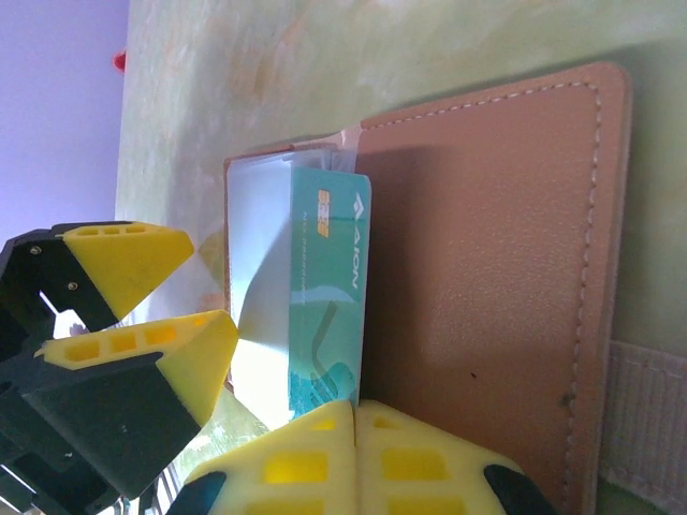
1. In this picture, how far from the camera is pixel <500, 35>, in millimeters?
84 mm
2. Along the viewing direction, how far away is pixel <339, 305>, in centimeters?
10.0 cm
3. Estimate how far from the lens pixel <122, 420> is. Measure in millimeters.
131 mm
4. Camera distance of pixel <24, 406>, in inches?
4.6 in
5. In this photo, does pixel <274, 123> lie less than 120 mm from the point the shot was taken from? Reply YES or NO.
NO
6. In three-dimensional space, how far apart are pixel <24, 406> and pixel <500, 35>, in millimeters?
154 mm
